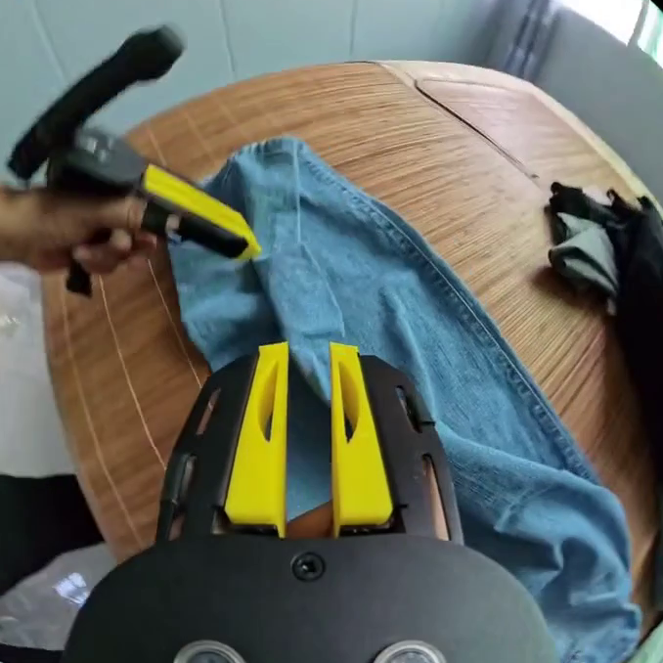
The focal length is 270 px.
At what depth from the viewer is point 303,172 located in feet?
1.206

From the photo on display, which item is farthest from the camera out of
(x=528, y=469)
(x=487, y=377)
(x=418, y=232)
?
(x=418, y=232)

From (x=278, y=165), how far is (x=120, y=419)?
0.410 metres

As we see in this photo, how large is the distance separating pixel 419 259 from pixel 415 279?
0.027 m

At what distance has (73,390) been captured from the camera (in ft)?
0.847

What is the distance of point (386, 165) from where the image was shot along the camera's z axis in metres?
0.397

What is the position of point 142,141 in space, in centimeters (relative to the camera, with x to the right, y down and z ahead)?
(-38.7, -41.6, 41.3)

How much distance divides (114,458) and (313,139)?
561 mm

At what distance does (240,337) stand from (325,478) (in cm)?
16.9

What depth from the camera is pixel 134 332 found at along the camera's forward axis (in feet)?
0.950

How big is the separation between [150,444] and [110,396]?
85 mm

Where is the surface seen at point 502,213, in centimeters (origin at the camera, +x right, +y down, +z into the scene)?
(27.8, -19.6, 37.7)

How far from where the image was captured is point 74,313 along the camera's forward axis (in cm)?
29.5

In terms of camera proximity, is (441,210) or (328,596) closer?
(328,596)

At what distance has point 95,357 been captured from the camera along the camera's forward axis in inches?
10.87

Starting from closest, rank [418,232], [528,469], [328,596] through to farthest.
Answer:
[328,596]
[528,469]
[418,232]

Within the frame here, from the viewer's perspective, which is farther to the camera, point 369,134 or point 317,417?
point 369,134

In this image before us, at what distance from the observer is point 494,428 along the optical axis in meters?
0.247

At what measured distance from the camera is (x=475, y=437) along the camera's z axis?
0.800 ft

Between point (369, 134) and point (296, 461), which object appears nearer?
point (296, 461)

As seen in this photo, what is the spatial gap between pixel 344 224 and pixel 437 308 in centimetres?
15.5

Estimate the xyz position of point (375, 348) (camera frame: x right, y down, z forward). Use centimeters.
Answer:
(4.6, 1.7, 27.9)

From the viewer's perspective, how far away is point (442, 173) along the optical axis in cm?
40.0
